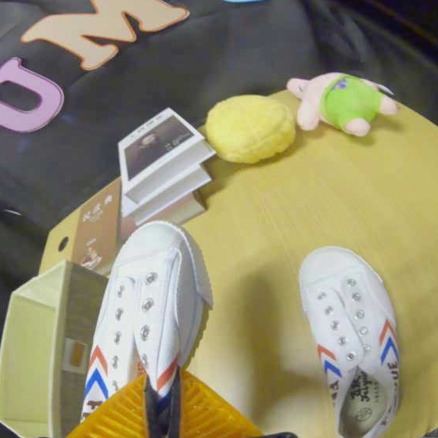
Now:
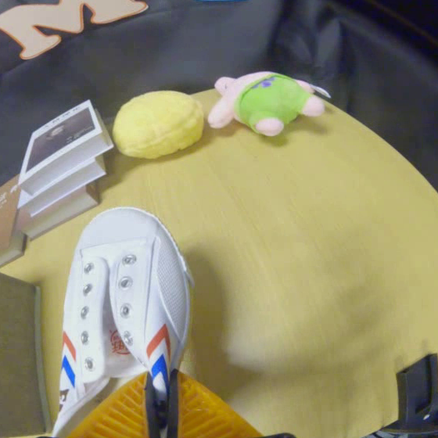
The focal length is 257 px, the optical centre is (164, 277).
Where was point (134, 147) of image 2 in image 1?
[236, 152]
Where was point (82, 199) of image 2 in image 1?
[190, 205]
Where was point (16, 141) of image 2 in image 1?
[99, 152]
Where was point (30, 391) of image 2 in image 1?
hidden
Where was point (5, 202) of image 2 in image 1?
[102, 212]
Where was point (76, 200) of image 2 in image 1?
[183, 207]
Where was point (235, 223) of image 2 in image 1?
[347, 224]
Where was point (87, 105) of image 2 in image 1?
[170, 112]
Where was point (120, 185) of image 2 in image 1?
[224, 191]
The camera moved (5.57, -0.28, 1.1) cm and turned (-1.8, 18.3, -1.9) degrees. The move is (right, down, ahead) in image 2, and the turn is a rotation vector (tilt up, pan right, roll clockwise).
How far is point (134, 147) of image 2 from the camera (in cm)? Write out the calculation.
Match in image 1: (236, 152)
Lens distortion: too large to triangulate
Depth by eye ≈ 37.3 cm
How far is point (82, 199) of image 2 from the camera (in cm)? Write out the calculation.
Match in image 1: (190, 205)
Lens distortion: too large to triangulate
Depth by eye ≈ 40.9 cm
